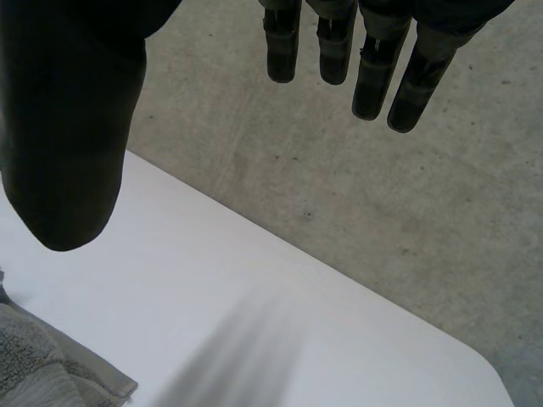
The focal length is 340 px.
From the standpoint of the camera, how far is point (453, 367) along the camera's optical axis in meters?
0.553

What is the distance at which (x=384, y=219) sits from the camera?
2.143 feet

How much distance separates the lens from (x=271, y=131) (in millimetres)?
689

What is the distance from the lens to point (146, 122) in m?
0.777

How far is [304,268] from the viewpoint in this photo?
64.4cm

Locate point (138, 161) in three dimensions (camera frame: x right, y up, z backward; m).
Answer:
(-0.299, 0.090, -0.769)

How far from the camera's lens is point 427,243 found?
63.7 cm

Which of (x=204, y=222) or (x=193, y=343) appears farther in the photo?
(x=204, y=222)

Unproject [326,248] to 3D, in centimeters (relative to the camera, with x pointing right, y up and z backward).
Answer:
(12.1, -9.9, -70.1)

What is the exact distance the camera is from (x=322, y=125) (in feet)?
2.151

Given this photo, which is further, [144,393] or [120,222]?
[120,222]

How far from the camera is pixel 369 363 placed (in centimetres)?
46.6

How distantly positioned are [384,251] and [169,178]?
489 mm

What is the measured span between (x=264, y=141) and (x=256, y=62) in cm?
15.8

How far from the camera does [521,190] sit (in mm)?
572

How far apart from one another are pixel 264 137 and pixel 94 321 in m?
0.474

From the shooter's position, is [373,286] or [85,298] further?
[373,286]

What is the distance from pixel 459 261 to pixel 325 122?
14.42 inches

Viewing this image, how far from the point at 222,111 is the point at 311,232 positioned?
32.0cm

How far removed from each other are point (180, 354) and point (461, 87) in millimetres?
596

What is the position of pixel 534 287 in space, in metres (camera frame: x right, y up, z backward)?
(0.478, -0.157, -0.594)
